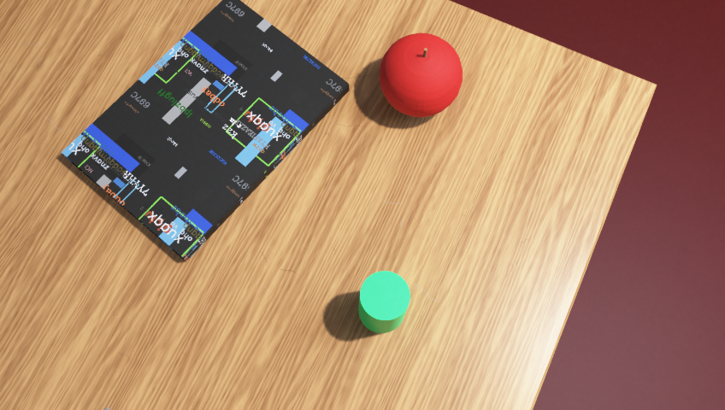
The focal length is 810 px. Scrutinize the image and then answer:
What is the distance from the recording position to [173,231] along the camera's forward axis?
0.625m

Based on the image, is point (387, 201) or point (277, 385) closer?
point (277, 385)

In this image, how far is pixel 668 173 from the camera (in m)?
1.431

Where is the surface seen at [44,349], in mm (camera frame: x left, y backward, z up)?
(238, -605, -108)

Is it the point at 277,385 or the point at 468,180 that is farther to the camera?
the point at 468,180

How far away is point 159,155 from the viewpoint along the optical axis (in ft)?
2.117

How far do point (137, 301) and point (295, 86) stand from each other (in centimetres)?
21.4

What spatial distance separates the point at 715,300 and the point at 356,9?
0.943 meters

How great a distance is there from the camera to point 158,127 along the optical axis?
0.653m

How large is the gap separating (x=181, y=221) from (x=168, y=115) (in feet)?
0.302

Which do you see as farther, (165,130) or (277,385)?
(165,130)

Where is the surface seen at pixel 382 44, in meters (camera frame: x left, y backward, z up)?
(-0.017, -0.697, 0.138)

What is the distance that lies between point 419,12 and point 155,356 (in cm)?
36.4

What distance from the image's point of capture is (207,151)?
25.49 inches

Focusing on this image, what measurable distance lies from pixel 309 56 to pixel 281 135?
75mm

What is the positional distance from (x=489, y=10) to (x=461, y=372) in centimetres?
106.2

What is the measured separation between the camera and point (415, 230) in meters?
0.642

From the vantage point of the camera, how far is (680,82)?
4.894ft

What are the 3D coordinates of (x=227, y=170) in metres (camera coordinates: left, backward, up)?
(0.107, -0.643, 0.028)

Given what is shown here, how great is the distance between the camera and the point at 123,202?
632 mm

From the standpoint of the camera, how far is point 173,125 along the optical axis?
65.4cm
